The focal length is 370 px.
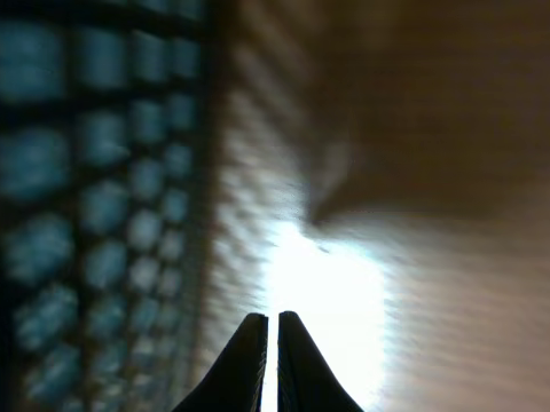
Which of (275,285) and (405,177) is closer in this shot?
(405,177)

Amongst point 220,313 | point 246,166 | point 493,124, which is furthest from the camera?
point 220,313

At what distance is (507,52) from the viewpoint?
8.7cm

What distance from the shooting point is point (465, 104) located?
93 millimetres

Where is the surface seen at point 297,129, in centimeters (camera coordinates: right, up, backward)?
(0.6, 2.2, -10.6)

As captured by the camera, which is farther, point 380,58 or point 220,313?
point 220,313

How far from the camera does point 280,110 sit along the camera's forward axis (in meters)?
0.10

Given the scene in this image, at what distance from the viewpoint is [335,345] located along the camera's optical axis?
13.0 centimetres

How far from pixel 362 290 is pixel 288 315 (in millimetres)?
40

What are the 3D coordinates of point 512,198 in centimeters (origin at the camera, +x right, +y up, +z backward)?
(6.3, 0.2, -9.8)

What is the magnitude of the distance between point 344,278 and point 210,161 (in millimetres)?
57

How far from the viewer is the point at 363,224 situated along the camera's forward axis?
0.11 meters

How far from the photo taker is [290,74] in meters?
0.10

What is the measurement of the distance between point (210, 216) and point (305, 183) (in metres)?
0.04

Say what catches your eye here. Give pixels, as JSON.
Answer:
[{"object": "mesh wall", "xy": [57, 172]}]

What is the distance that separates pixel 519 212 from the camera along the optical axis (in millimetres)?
99

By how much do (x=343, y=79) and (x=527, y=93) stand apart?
1.73 inches

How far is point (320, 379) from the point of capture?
60mm
